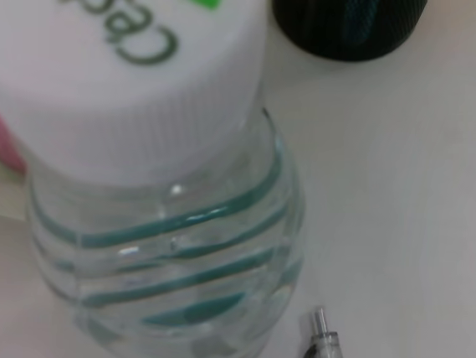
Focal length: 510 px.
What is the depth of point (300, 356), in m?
0.208
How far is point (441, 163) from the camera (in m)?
0.243
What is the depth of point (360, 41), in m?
0.254
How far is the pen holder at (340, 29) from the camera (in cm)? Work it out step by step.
True size ~ 6.6 cm
Edges: (283, 30), (412, 30)
Size in the image = 412 - 283 = 129 px
Depth = focal length * true size / size in the image = 510 * 6.6 / 129 = 26.1 cm
